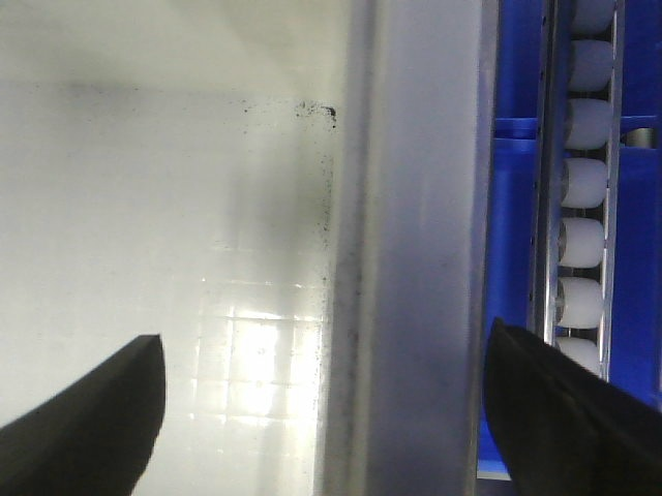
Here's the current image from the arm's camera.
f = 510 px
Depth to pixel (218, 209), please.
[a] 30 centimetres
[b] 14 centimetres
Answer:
[a] 30 centimetres
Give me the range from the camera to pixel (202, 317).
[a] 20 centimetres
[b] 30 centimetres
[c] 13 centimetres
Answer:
[b] 30 centimetres
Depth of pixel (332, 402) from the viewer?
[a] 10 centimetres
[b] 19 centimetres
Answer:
[a] 10 centimetres
